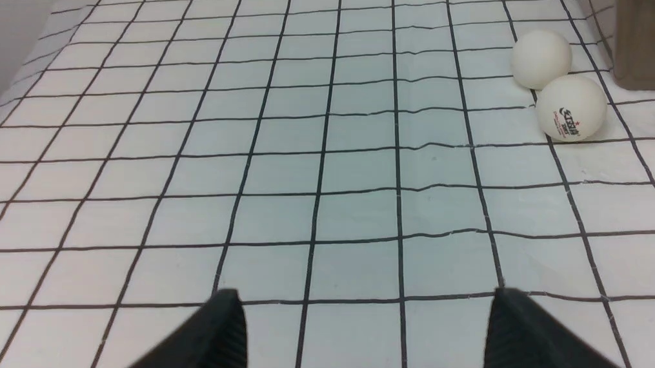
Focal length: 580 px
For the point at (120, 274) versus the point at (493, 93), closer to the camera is the point at (120, 274).
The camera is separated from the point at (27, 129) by 39.5 cm.
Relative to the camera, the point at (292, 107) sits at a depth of 38.8 cm.
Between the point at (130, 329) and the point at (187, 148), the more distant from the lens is the point at (187, 148).
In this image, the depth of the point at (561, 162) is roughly 32.5 cm.
